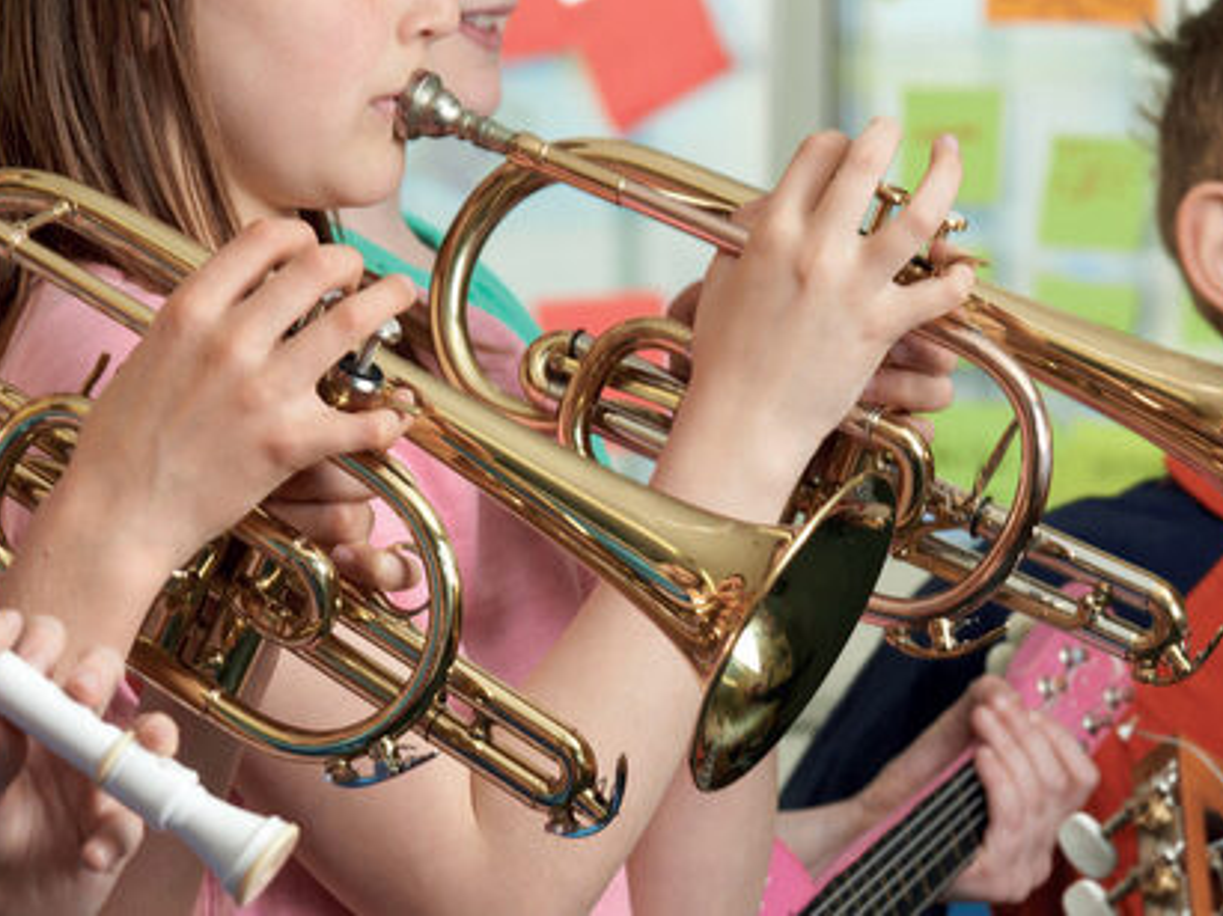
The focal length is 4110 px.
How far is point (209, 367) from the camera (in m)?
1.335
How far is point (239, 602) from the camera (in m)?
1.394
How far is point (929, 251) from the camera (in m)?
1.509
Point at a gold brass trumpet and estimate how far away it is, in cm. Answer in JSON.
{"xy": [302, 599], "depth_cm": 138.8}
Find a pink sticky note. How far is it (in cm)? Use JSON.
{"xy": [650, 37], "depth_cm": 269.9}
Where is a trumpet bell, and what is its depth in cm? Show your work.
Pixel: (793, 634)
Opposite edges: (700, 789), (882, 483)
Apparent size = √((882 - 700)² + (789 - 483)²) = 356 px
True size ≈ 11.8 cm
Distance from the camera = focal length × true size / apparent size = 4110 × 11.8 / 356 = 136.2 cm
